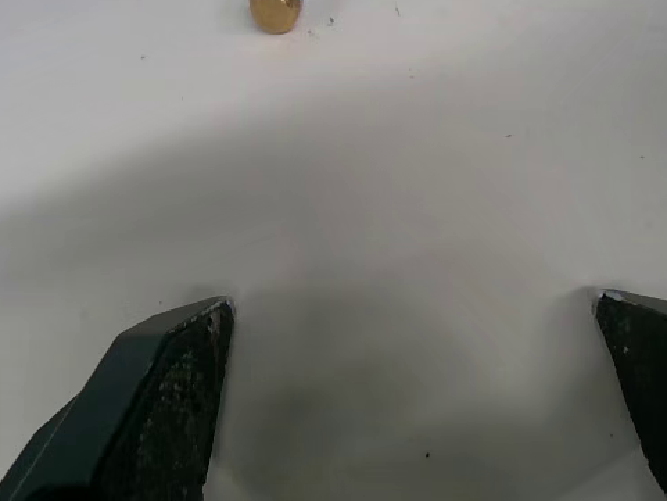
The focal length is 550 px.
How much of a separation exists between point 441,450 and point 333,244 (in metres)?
0.042

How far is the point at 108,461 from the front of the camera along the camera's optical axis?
59 millimetres

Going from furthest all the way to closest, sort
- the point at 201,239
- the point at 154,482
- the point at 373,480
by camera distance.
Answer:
the point at 201,239, the point at 373,480, the point at 154,482

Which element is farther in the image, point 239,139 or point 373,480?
point 239,139

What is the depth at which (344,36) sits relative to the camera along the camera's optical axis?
128 millimetres

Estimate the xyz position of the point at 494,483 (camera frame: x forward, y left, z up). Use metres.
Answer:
(0.086, -0.026, -0.037)

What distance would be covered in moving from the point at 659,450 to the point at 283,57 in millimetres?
106

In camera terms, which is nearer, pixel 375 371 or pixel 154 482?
pixel 154 482

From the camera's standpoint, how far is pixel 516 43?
124 mm

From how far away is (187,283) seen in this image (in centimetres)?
10.6

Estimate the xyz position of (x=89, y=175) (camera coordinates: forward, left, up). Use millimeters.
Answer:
(117, 49, 15)

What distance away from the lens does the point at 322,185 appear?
11.2 centimetres

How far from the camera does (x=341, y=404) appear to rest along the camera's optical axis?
0.308 ft

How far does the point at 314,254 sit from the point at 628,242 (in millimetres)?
60

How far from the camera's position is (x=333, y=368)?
9.7 cm

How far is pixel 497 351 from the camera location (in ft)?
0.313

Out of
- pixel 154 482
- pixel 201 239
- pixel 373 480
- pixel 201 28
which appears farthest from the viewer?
pixel 201 28

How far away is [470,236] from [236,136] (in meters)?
0.053

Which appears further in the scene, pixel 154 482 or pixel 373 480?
pixel 373 480

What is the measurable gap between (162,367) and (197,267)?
0.123ft

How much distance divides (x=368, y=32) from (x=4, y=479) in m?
0.109

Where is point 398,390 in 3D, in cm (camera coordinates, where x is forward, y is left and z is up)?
(9.4, -1.1, -2.4)

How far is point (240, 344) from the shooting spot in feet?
0.329
